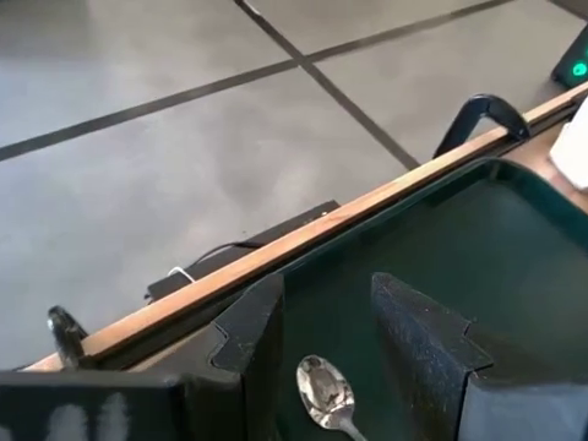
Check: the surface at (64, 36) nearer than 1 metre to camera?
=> No.
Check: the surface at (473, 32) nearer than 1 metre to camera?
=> No.
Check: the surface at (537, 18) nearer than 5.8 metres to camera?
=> Yes.
